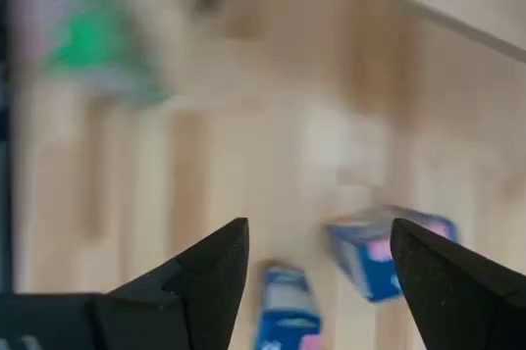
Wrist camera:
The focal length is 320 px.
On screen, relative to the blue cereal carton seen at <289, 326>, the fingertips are higher.
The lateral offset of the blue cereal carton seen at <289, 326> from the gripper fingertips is 1.1cm to the left.
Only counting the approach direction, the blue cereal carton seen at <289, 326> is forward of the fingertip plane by 6.7cm.
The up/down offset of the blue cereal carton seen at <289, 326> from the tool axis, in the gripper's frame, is 11.1cm down.
